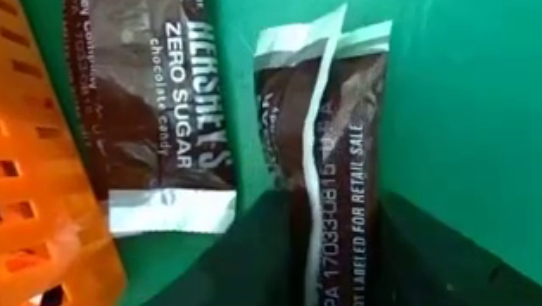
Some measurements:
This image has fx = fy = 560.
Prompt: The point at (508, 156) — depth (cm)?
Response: About 10.7 cm from the camera.

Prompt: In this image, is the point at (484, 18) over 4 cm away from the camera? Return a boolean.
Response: true

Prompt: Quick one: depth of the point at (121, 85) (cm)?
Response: The point at (121, 85) sits about 10.6 cm away.

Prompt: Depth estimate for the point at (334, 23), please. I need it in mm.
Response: Roughly 95 mm.

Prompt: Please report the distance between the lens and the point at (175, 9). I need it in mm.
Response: I'd say 107 mm.

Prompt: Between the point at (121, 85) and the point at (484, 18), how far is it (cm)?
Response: They're about 7.1 cm apart.

